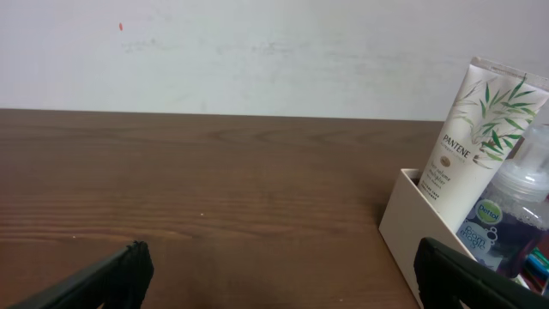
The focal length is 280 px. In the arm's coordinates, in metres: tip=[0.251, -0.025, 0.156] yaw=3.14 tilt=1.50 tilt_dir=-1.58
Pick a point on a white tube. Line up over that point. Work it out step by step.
White tube: pixel (502, 97)
Spot straight below the gripper: below the image
Error right in the image ≈ 0.173 m
Error up in the image ≈ 0.141 m
Image right, in the arm's axes = (cos(yaw), sin(yaw)) = (cos(3.14), sin(3.14)) = (-1.000, 0.002)
Image up, in the arm's axes = (-sin(yaw), cos(yaw)) = (-0.002, -1.000)
Move = error right × image right + error up × image up = 0.173 × (-1.000, 0.002) + 0.141 × (-0.002, -1.000) = (-0.173, -0.141) m
Target = tip + move = (0.251, -0.025) + (-0.173, -0.141) = (0.078, -0.166) m
Length of the move = √((-0.173)² + (-0.141)²) = 0.223 m
Lined up to begin with (within 0.02 m)? 0.223 ≥ 0.02, so no
